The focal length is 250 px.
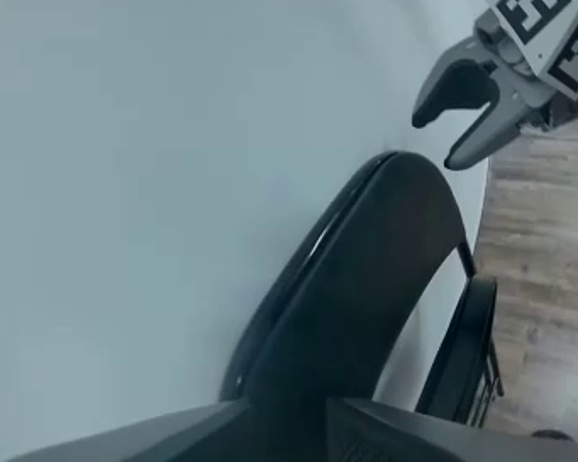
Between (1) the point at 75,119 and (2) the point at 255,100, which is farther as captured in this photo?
(2) the point at 255,100

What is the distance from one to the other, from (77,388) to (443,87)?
0.384m

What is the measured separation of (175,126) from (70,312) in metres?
0.122

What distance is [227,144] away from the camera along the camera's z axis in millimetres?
172

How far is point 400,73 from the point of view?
0.332 meters

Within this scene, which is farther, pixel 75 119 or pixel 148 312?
pixel 148 312

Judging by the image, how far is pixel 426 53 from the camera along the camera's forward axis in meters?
0.400

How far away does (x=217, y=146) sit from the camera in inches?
6.58

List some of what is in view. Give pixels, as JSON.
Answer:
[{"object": "backrest", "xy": [358, 291]}]

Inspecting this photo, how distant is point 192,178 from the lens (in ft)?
0.512

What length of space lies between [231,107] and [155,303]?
5.52 inches

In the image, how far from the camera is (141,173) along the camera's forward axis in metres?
0.135

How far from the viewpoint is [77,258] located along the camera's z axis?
0.364ft

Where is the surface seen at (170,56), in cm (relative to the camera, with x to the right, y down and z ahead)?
(-7.2, -11.1, 14.0)

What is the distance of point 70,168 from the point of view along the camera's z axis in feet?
0.357

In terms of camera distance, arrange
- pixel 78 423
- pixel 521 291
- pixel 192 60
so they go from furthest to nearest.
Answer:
pixel 521 291 > pixel 192 60 > pixel 78 423

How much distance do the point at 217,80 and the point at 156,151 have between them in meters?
0.067

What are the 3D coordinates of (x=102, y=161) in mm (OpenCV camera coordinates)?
(-99, -41, 121)
